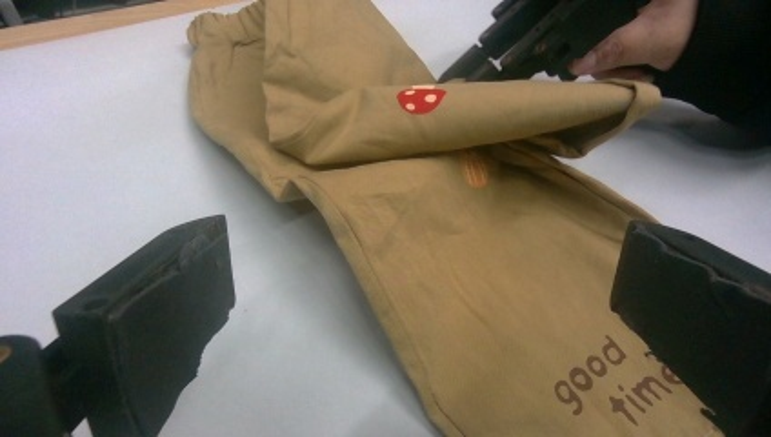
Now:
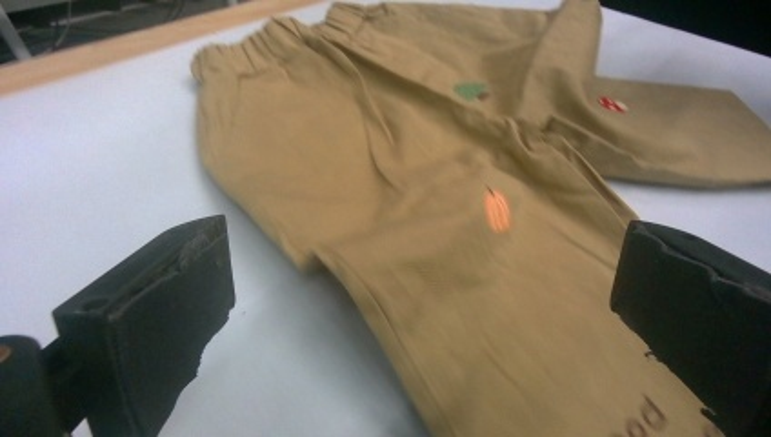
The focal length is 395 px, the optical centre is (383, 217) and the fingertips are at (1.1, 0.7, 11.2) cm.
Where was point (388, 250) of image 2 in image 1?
[362, 182]
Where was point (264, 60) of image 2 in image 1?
[258, 30]
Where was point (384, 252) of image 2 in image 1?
[359, 183]
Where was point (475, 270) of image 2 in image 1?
[449, 215]
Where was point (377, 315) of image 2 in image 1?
[349, 240]
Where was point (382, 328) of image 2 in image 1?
[354, 251]
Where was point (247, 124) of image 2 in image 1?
[238, 84]
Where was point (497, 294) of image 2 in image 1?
[470, 241]
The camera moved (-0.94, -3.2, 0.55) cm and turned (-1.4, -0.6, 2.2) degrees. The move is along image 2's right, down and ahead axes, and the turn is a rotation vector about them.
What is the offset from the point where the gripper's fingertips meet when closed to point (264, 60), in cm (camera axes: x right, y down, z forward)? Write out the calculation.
In image 1: (258, 30)
Lens distortion: small
Corrected for the turn = (258, 30) rotated by (1.4, 0.6, -2.2) degrees = (254, 24)
Disparity in y = 24 - 60 = -36 px
Pixels from centre = 24 - 217 = -193 px
Depth = (focal length · move down - pixels from centre · move ahead) / disparity = (395 · (-3.2) - (-193) · 0.55) / (-36) = (-1264 - (-106.15)) / (-36) = -1157.85 / (-36) = 32.2 cm
Right of the camera ≈ -9.8 cm
Down from the camera ≈ -12.9 cm
Offset = (right, down, depth) - fingertips = (-9.8, -12.9, 32.2) - (1.1, 0.7, 11.2) = (-10.9, -13.6, 21.0) cm
Would the fingertips close on that exact spot? no
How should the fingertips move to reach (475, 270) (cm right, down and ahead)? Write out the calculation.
In image 1: (449, 215)
Lens distortion: small
Corrected for the turn = (449, 215) rotated by (1.4, 0.6, -2.2) degrees = (453, 203)
Disparity in y = 203 - 270 = -67 px
Pixels from centre = 203 - 217 = -14 px
Depth = (focal length · move down - pixels from centre · move ahead) / disparity = (395 · (-3.2) - (-14) · 0.55) / (-67) = (-1264 - (-7.7)) / (-67) = -1256.3 / (-67) = 18.8 cm
Right of the camera = (x - centre x) · depth / focal length = (475 - 383) · 18.8 / 395 = 4.4 cm
Down from the camera = (y - centre y) · depth / focal length = (270 - 217) · 18.8 / 395 = 2.5 cm
Offset = (right, down, depth) - fingertips = (4.4, 2.5, 18.8) - (1.1, 0.7, 11.2) = (3.3, 1.8, 7.6) cm
Would the fingertips close on that exact spot? no
